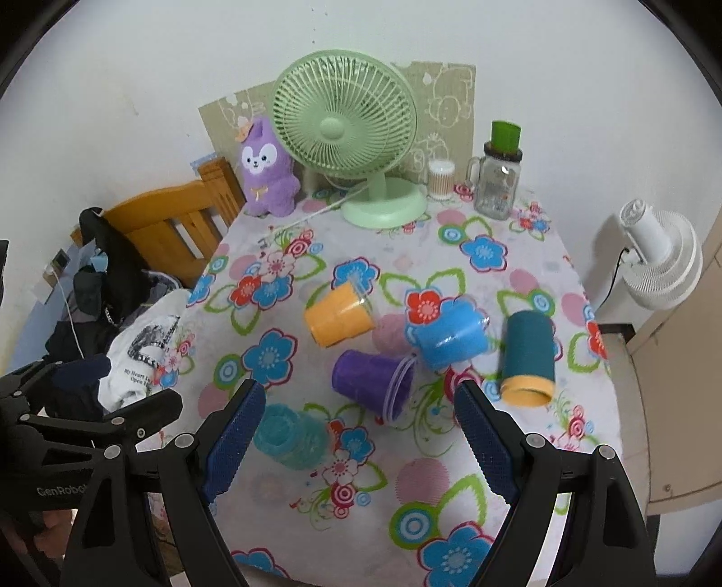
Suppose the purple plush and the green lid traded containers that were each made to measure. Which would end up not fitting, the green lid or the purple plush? The purple plush.
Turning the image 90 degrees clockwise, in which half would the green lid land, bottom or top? Bottom.
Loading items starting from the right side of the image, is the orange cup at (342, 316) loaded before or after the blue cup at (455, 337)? After.
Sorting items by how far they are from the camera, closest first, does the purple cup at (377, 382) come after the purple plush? No.
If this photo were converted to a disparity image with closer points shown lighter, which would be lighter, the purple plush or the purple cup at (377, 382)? The purple cup.
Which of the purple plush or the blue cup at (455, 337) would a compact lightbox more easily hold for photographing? The blue cup.
